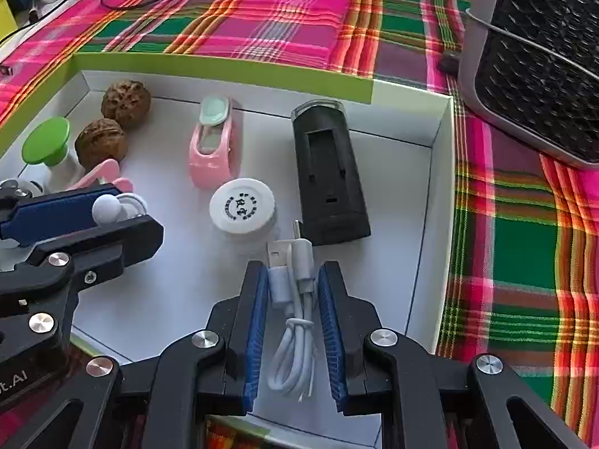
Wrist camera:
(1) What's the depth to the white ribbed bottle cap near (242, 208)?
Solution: 13.3 centimeters
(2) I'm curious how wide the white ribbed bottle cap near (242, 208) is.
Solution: 2.7 centimeters
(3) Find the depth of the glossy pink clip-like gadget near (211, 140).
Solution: 15.5 centimeters
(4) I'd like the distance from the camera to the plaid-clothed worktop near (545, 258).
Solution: 12.9 centimeters
